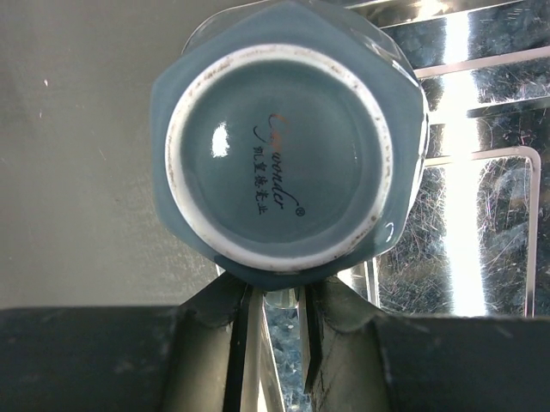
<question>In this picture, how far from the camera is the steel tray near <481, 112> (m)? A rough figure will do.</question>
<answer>Roughly 0.16 m.</answer>
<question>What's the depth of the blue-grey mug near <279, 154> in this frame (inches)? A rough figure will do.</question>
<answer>It's roughly 3 in from the lens.</answer>
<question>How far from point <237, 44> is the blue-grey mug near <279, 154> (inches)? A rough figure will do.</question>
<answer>About 1 in, straight-line.</answer>
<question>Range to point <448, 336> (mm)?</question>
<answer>About 32 mm from the camera.</answer>
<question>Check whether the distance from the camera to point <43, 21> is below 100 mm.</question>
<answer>no</answer>
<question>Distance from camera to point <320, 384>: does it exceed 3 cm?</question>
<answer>yes</answer>
